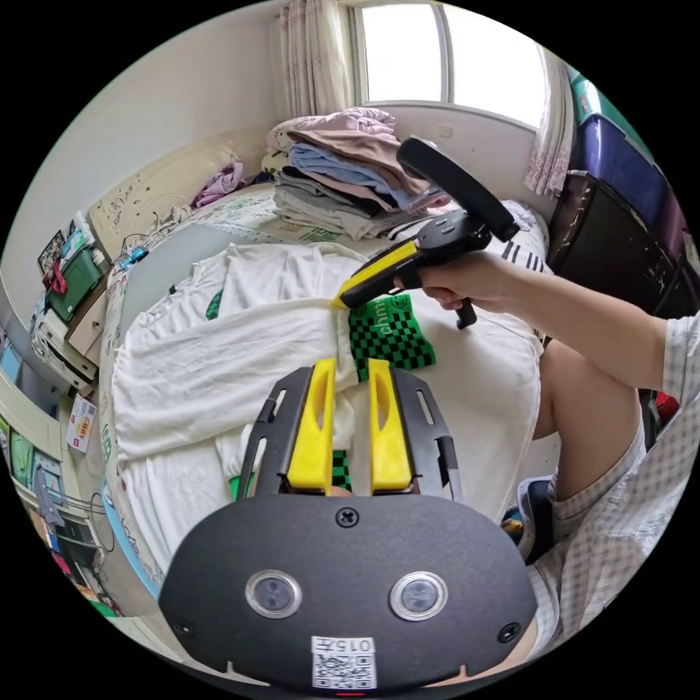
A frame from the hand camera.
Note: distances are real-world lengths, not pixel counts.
What's the distance between the spot at (348, 173) and the spot at (229, 339)? The estimated distance from the spot at (229, 339) to the spot at (348, 173) is 552 mm.
Tell me the depth offset from the spot at (302, 345) to the spot at (348, 173). Along the viewing axis, the spot at (348, 173) lies beyond the spot at (302, 345) by 172 mm.
If I'm looking through this camera, how far away is the spot at (401, 211)? Relative to the camera, the spot at (401, 211) sits at a depth of 475 mm.
what is distance between the spot at (302, 345) and the spot at (263, 214) The straight-line distance between the spot at (302, 345) and the spot at (263, 214) is 826 mm.
Which lies at the greater depth: the spot at (468, 345) or the spot at (263, 214)? In terms of distance to the camera, between the spot at (468, 345) and the spot at (263, 214) the larger belongs to the spot at (263, 214).
Check whether the distance from the camera to the spot at (229, 339) is below 200 mm. no
